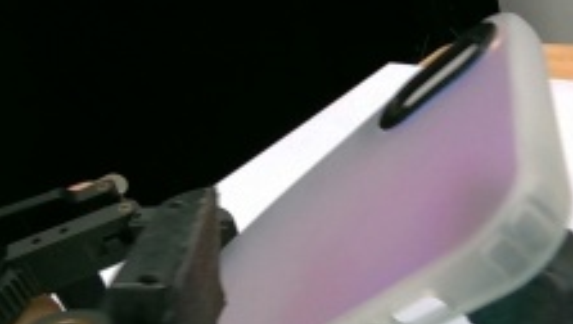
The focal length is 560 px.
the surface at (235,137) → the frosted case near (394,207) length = 123.5 centimetres.
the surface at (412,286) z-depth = 7.8 centimetres.
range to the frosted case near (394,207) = 9.8 centimetres.
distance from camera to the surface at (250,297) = 13.5 centimetres.
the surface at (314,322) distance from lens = 9.4 centimetres.
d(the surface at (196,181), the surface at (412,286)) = 122.6 centimetres.
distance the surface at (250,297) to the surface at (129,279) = 6.5 centimetres.
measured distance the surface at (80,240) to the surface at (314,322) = 13.3 centimetres.
